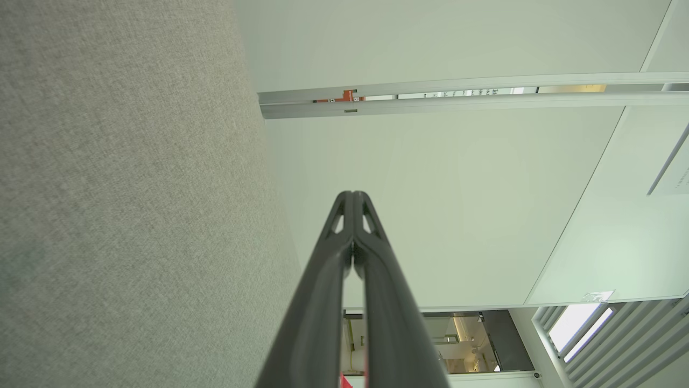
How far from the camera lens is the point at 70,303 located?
127mm

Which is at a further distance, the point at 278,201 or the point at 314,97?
the point at 314,97

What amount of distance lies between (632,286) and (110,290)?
1647 millimetres

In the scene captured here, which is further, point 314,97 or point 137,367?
point 314,97

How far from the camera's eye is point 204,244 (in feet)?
0.766

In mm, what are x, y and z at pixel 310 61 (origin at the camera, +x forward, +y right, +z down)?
(656, -84, -311)

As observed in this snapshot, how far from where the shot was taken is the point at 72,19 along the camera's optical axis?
0.128 m

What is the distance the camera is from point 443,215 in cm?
89.6

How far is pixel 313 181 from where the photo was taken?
2.786 feet

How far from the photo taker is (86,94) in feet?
0.447

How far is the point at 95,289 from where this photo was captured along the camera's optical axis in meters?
0.140

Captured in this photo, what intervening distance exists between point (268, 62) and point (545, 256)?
1154mm

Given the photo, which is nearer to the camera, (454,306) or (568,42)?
(568,42)

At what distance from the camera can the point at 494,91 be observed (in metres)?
0.672

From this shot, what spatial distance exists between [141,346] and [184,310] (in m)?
0.041

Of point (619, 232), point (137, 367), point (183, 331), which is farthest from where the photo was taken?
point (619, 232)

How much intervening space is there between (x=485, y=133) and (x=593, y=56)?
29.1cm

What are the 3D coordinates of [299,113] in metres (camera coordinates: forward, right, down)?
(0.731, -0.125, -0.200)

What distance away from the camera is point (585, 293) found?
1.083 meters

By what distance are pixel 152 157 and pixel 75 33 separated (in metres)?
0.080

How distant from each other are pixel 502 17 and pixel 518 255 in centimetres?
81.5

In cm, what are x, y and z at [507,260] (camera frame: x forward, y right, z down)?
(99.6, 62.9, 28.9)

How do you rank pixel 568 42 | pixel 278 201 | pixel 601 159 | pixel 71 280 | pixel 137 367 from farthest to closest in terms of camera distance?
pixel 601 159, pixel 568 42, pixel 278 201, pixel 137 367, pixel 71 280
